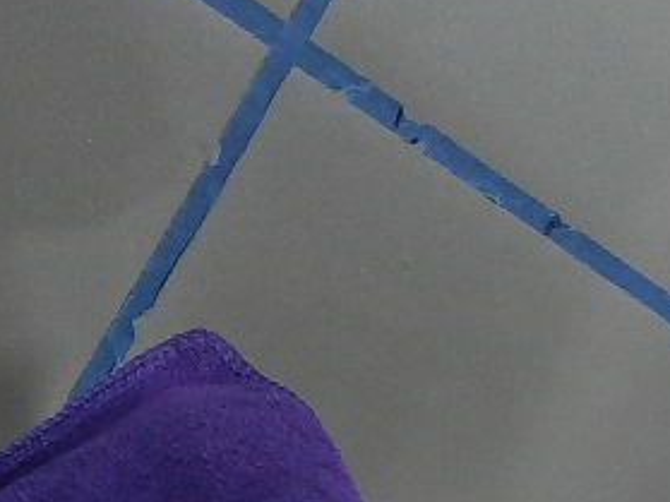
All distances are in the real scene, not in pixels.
Between pixel 39,303 and pixel 625,128, the distance is 9 inches.
The z-distance from the camera to pixel 327,279 is 15 inches.
From the viewpoint of this photo, pixel 339,123 is 15 inches away.
distance from pixel 327,279 to pixel 78,15 is roughly 5 inches
From the lens, pixel 524,94 is about 16 inches away.
Between pixel 39,303 and pixel 625,128, the one lying at greater depth is pixel 625,128.
